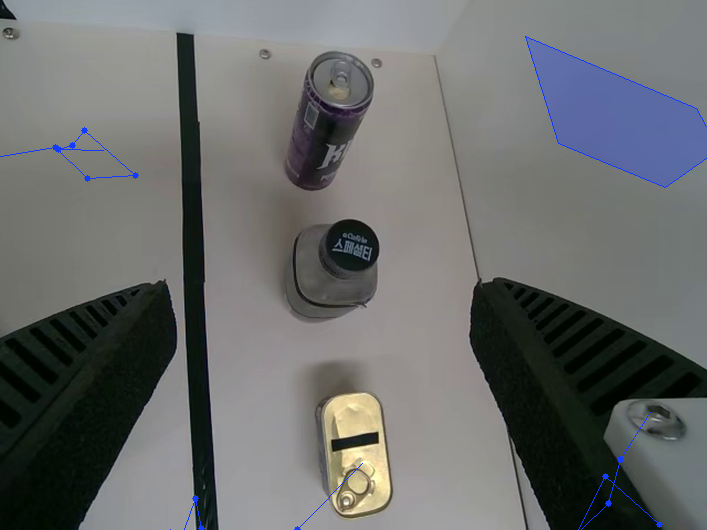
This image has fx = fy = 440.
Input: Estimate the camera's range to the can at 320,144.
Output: 387 millimetres.
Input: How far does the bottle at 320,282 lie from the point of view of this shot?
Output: 320 millimetres.
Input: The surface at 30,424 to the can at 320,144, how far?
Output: 348 millimetres.
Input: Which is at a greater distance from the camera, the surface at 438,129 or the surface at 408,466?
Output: The surface at 438,129.
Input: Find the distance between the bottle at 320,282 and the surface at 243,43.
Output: 349 millimetres.
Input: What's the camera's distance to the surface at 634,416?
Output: 61 millimetres.
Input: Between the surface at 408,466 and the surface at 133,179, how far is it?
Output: 397 millimetres.
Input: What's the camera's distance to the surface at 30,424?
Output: 67 millimetres.
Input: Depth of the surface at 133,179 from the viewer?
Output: 433 millimetres.
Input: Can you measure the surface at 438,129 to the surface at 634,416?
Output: 529 millimetres.
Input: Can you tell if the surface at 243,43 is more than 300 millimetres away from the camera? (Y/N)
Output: Y.
